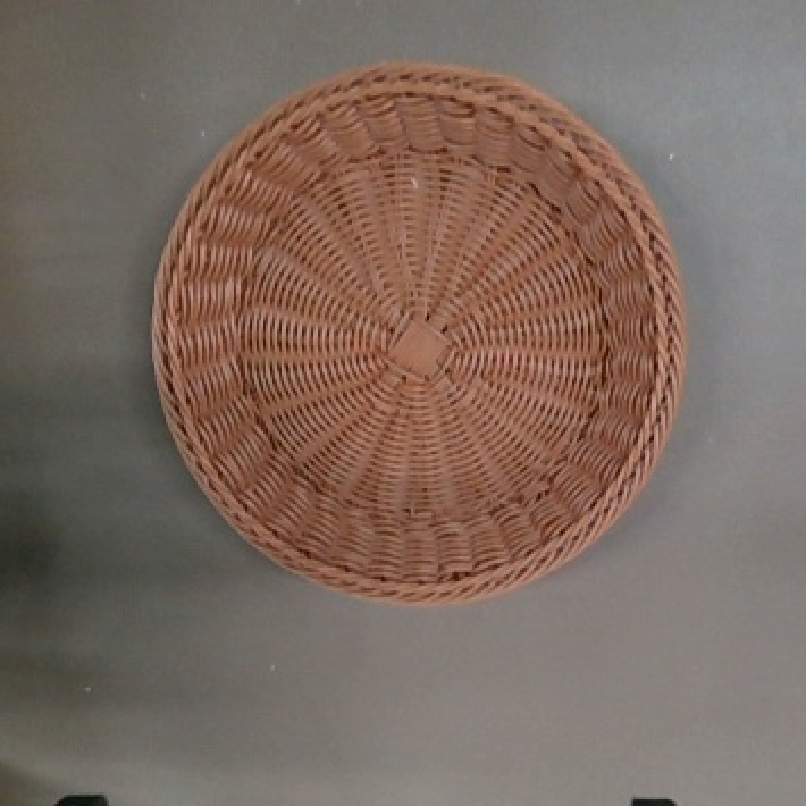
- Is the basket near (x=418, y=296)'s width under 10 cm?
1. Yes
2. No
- 2.
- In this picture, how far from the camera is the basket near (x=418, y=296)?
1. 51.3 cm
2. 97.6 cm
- 1.
